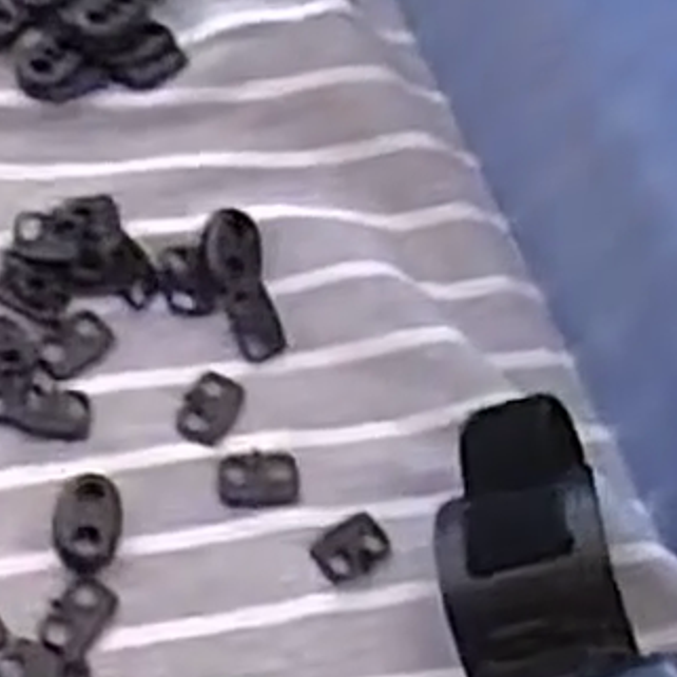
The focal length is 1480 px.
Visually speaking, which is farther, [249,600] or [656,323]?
[656,323]

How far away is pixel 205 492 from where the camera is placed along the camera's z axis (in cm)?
33.2

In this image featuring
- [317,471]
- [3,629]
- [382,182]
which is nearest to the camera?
[3,629]

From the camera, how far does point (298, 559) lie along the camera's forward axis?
328mm

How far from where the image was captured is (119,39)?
0.377 meters

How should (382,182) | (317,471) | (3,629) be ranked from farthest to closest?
(382,182)
(317,471)
(3,629)

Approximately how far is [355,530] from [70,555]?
0.211 ft

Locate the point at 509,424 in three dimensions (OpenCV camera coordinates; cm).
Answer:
(3.7, 1.9, 32.8)

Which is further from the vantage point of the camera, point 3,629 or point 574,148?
point 574,148

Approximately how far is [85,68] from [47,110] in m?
0.015

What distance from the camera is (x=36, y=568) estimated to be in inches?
12.43

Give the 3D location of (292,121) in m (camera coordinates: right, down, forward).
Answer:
(-0.012, -0.055, 0.378)

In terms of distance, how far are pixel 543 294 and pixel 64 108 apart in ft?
0.419

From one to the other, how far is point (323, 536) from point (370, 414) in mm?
33

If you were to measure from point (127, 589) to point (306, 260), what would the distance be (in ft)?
0.306

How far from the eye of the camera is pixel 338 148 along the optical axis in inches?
14.85

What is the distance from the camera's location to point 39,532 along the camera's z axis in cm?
32.0

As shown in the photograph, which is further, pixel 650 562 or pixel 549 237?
pixel 549 237

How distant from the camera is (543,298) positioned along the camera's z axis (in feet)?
1.221

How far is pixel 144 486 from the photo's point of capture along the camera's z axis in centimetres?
32.9

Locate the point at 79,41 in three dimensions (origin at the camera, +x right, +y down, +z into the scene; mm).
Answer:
(-66, -75, 373)

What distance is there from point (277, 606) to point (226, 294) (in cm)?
7.7

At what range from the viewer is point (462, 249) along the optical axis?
372mm
